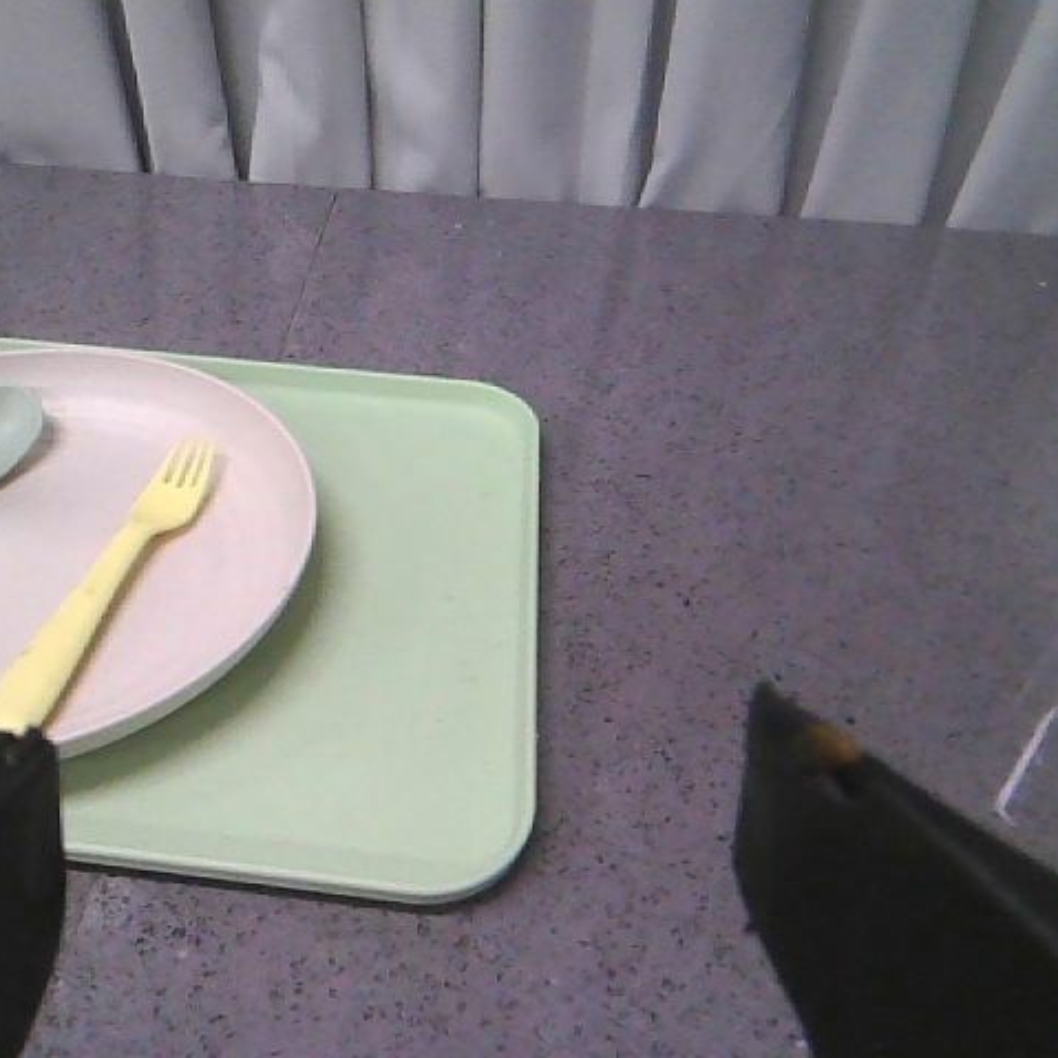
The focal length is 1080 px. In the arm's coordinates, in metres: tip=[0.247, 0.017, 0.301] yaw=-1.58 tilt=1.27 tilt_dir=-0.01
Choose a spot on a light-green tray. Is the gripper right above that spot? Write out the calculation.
Light-green tray: at (361, 760)
Going straight down, the gripper lands: below the image
Error right in the image ~ -0.009 m
Error up in the image ~ 0.155 m
Image right, in the arm's axes = (cos(yaw), sin(yaw)) = (cos(-1.58), sin(-1.58)) = (-0.009, -1.000)
Image up, in the arm's axes = (-sin(yaw), cos(yaw)) = (1.000, -0.009)
Move = error right * image right + error up * image up = -0.009 * (-0.009, -1.000) + 0.155 * (1.000, -0.009) = (0.155, 0.008) m
Goal = tip + move = (0.247, 0.017) + (0.155, 0.008) = (0.402, 0.025) m
Length of the move = sqrt(0.155**2 + 0.008**2) = 0.155 m
Lined up (within 0.02 m)? 0.155 >= 0.02, so no
